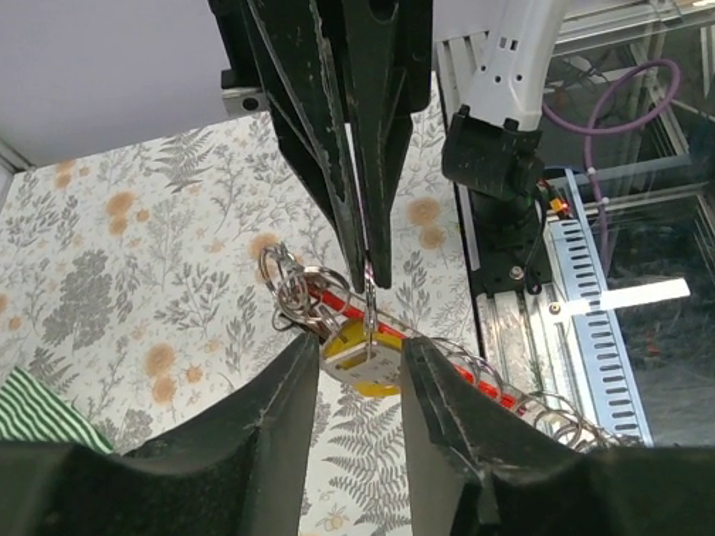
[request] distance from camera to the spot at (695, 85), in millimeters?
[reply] 642
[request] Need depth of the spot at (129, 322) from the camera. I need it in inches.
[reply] 27.3
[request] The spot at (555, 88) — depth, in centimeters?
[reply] 70.8
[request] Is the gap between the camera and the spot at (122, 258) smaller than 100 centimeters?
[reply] yes
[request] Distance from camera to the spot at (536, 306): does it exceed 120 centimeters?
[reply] no
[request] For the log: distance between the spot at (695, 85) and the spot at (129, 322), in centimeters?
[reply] 74.4
